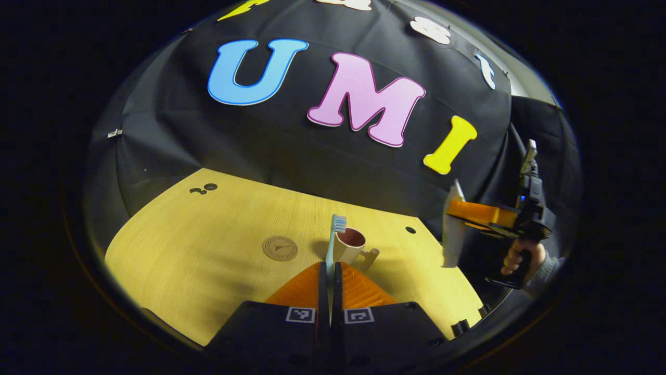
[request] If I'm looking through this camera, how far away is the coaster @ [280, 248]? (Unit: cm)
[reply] approximately 38.5 cm
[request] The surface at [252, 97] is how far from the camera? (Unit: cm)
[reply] approximately 40.6 cm
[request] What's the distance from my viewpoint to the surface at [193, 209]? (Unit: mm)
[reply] approximately 369 mm
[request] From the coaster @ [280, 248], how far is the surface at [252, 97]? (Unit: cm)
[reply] approximately 51.6 cm
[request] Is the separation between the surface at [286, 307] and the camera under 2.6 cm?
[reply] nope
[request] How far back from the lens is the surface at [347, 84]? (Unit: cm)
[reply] approximately 42.0 cm
